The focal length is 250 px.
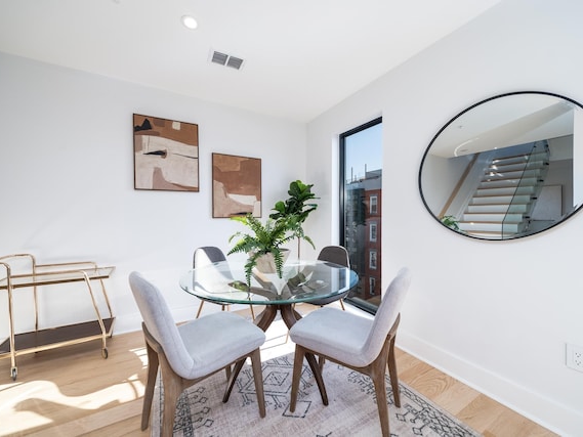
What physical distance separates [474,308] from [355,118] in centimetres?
211

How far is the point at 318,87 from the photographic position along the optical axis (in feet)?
8.68

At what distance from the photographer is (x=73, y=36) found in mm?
1877

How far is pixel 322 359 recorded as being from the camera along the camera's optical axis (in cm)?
173

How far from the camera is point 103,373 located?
1860 mm

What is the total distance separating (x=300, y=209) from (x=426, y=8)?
2079 millimetres

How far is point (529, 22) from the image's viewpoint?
1.50 meters

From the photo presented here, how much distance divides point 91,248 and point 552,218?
11.7 feet

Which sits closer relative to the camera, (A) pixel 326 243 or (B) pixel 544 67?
(B) pixel 544 67

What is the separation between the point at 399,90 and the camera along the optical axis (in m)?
2.26

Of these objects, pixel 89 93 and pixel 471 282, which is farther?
pixel 89 93

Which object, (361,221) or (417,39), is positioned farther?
(361,221)

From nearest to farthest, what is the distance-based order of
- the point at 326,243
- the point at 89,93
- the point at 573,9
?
the point at 573,9
the point at 89,93
the point at 326,243

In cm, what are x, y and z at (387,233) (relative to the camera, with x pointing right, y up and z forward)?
(93, -15, 240)

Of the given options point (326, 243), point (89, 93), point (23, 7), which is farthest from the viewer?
point (326, 243)

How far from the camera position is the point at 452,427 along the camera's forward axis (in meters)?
1.39

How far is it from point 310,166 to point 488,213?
2.23m

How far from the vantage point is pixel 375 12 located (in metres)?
1.68

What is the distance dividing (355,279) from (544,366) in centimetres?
114

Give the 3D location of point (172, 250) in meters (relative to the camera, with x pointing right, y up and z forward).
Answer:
(-1.34, -0.36, 2.76)

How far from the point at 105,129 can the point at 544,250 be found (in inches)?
142

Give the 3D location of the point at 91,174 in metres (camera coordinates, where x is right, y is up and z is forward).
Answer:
(-1.94, 0.43, 2.37)

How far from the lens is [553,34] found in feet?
4.64
